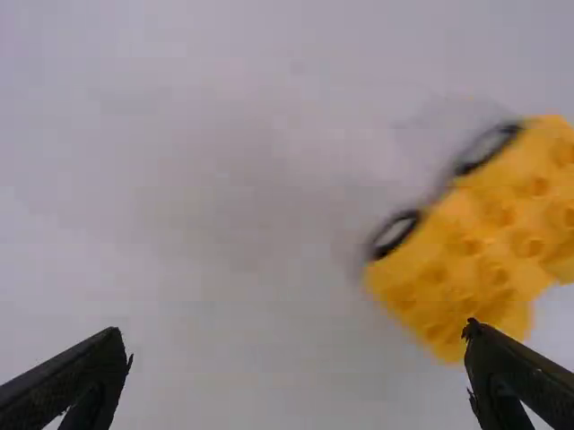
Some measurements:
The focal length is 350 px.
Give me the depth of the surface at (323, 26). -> From the lens, the surface at (323, 26) is about 14.8cm away.
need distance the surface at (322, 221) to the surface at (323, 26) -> Between the surface at (322, 221) and the surface at (323, 26), the distance is 8.4cm.
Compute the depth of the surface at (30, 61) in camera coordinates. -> In camera coordinates, the surface at (30, 61) has a depth of 16.4cm.
